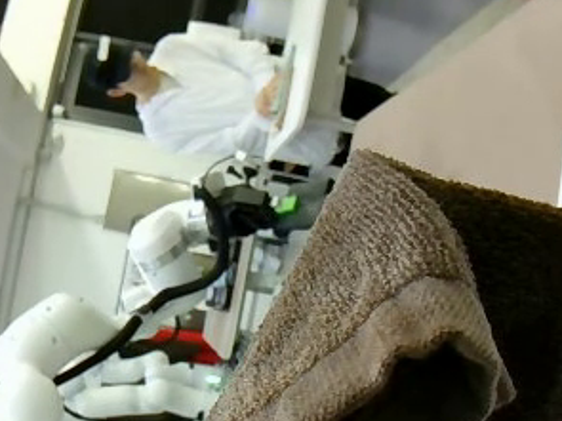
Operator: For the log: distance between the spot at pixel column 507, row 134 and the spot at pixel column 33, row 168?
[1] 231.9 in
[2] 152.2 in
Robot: [1] 231.9 in
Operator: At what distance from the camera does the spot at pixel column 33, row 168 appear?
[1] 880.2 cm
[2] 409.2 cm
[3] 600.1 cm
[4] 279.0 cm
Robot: [3] 600.1 cm
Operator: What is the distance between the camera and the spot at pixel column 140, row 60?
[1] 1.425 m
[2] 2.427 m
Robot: [2] 2.427 m
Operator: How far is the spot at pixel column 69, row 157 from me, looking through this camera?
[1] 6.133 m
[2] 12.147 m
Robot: [1] 6.133 m
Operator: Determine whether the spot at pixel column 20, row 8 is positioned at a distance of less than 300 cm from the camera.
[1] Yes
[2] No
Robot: [2] No
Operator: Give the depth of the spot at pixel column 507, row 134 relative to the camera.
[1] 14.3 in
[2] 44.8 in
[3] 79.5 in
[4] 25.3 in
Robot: [4] 25.3 in
